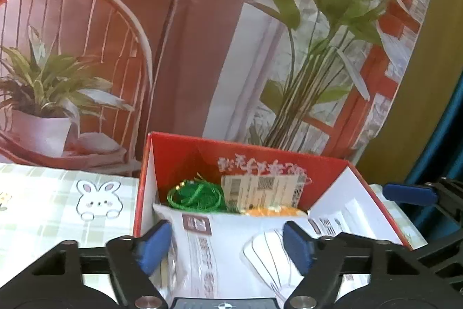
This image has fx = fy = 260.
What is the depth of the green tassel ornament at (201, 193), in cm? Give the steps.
Actual size ≈ 7.0 cm
Edges: (167, 194), (223, 193)
Size in the image = √((223 - 167)² + (194 - 193)²) = 56 px
Distance from the camera = focal length · actual size / size in the image = 260 · 7.0 / 56 = 32.5 cm
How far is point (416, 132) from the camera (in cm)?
58.8
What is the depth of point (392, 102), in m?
0.490
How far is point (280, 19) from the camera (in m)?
0.392
